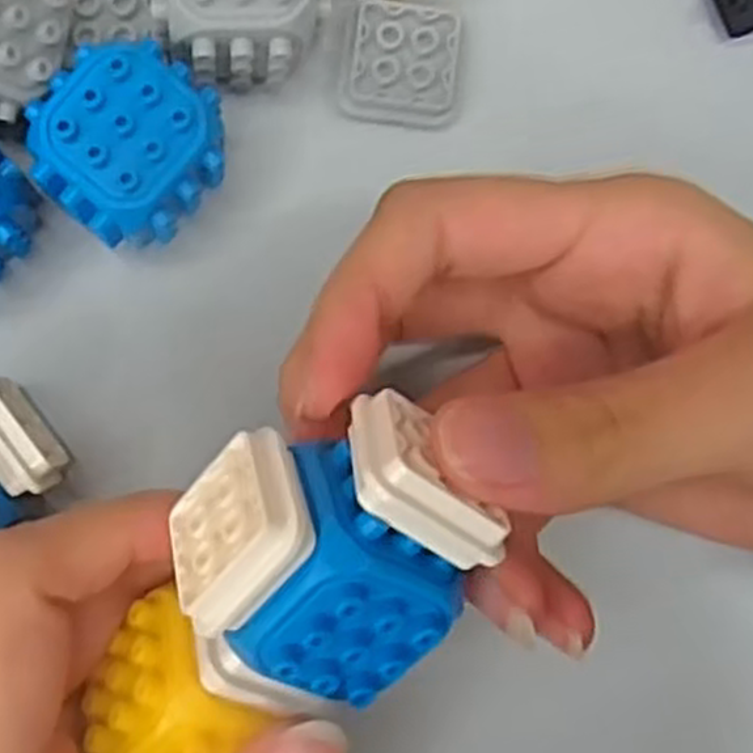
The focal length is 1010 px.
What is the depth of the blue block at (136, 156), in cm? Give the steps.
Endpoints: (54, 80), (199, 204)
True span ≈ 4.1 cm
Apparent span = √((199 - 54)² + (204 - 80)²) = 191 px
Distance = focal length × true span / apparent span = 1010 × 4.1 / 191 = 21.7 cm
